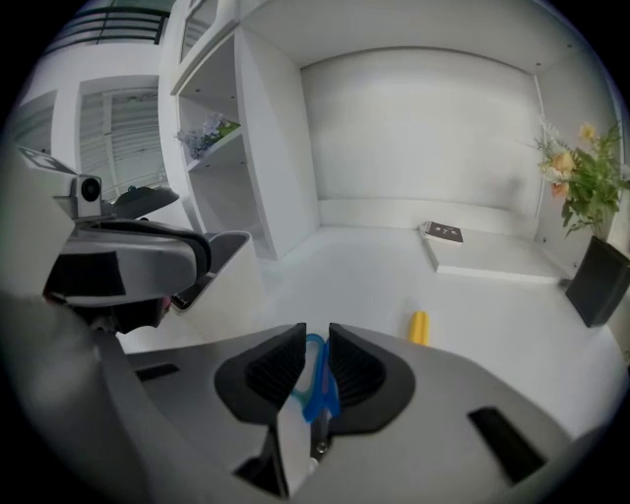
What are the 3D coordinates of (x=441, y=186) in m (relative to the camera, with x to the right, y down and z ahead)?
(0.318, -0.170, 0.297)

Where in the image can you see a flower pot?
[598, 280]

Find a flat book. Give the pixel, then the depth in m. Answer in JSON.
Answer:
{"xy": [442, 234], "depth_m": 0.263}

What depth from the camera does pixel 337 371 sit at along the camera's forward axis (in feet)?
0.289

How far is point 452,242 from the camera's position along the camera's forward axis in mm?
236

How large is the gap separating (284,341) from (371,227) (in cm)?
38.6

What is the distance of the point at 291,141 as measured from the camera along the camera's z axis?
0.952 feet

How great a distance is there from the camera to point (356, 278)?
226mm

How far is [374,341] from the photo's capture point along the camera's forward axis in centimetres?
7.5

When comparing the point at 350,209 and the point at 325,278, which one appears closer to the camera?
the point at 325,278

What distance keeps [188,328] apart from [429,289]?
0.287 meters

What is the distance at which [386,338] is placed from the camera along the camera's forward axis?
3.06 inches

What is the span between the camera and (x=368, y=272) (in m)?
0.233

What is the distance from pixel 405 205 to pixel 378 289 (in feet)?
0.894

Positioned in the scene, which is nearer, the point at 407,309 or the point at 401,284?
the point at 407,309

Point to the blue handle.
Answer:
[317,379]

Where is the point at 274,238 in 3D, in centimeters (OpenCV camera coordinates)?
(-8.4, -2.8, 28.3)

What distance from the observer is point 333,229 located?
42.2cm

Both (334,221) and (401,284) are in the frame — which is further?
(334,221)

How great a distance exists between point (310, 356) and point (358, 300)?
0.091 metres
